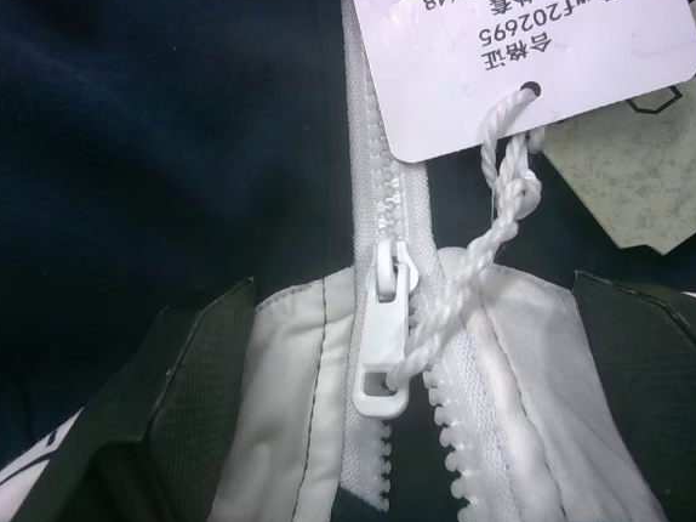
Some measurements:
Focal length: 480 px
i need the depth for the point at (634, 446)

8.1 centimetres.

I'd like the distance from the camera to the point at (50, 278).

8.3 centimetres.

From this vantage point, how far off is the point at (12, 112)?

7.8 centimetres.

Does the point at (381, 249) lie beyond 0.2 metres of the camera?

No.

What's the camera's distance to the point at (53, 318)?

8.5 centimetres.

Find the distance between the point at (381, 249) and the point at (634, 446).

5.7 centimetres.

